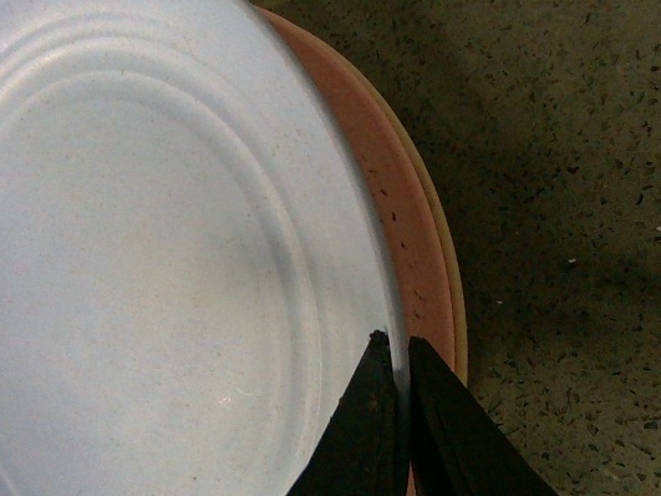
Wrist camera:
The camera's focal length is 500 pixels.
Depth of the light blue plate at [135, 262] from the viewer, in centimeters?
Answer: Roughly 14.2 cm.
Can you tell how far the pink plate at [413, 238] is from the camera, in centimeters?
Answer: Roughly 13.1 cm.
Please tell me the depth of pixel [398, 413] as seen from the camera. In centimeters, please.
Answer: Roughly 8.1 cm.
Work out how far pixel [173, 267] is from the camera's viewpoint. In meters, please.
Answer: Roughly 0.137 m.
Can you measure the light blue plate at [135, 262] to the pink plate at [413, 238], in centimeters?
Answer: Roughly 7.9 cm.
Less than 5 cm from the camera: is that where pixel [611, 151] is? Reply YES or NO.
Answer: NO.
